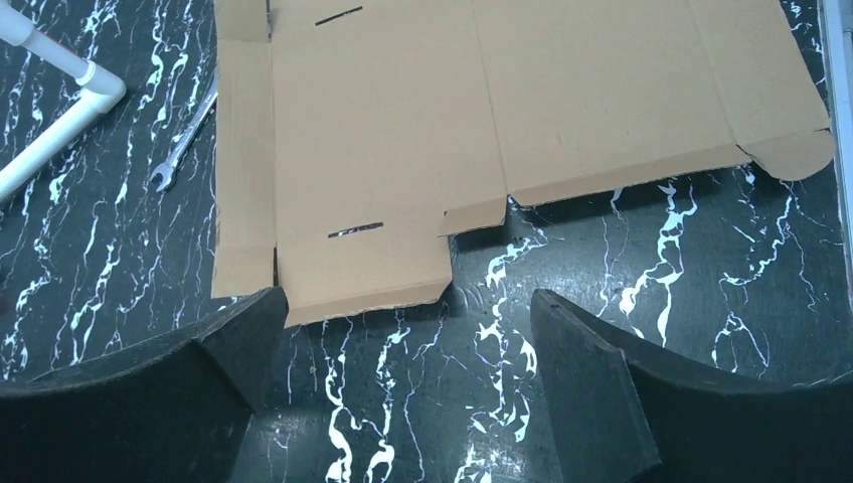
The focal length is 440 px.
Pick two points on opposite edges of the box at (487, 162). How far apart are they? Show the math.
Physical size ≈ 53.7 cm
Opposite edges: (217, 162), (827, 162)
Size in pixels = 827 - 217 = 610 px
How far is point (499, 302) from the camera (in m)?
0.37
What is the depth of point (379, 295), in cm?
39.8
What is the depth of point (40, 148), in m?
0.57
